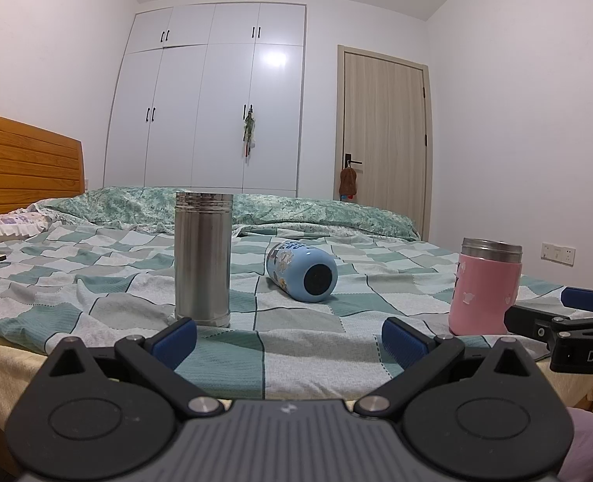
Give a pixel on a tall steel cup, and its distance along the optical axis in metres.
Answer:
(203, 258), 0.285 metres

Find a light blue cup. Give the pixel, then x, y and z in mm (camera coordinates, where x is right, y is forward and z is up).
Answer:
[302, 272], at (8, 408, -44)

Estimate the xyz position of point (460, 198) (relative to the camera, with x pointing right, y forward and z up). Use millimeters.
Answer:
(1340, 2104, 358)

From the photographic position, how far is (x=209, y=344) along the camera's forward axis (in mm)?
254

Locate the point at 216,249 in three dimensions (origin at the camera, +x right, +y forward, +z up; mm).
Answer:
(-82, 292, -8)

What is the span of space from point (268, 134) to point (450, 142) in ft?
5.212

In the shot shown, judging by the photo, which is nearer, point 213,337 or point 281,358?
point 281,358

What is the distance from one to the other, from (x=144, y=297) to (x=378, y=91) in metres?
2.648

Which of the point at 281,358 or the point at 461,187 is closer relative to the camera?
the point at 281,358

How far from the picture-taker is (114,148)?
2.194 meters

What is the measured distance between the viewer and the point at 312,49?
7.403 feet

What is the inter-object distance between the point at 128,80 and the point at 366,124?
7.445 ft

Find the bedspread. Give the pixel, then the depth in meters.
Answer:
[96,284], 0.367 meters

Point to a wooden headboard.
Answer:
(26,171)

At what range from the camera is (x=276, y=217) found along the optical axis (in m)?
1.166

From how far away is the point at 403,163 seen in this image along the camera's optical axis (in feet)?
8.040

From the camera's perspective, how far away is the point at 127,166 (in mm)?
2228

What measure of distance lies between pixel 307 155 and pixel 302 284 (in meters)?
2.107

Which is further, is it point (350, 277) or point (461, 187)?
point (461, 187)

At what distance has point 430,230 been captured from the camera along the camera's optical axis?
2.549 metres

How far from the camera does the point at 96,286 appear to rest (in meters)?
0.355
